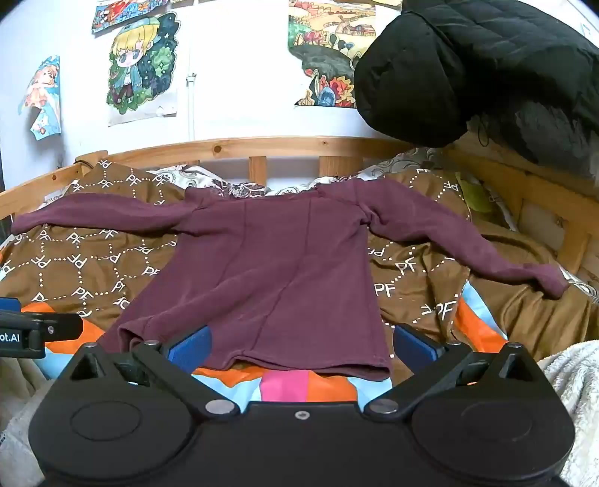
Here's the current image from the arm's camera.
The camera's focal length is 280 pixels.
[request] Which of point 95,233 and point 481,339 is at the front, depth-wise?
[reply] point 481,339
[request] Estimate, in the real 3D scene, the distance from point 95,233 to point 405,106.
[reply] 642 mm
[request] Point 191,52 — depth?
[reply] 613 mm
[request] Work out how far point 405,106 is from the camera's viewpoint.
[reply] 446 mm
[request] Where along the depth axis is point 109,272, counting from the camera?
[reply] 406 mm
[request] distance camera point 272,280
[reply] 401 mm
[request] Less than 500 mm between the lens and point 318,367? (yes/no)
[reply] yes
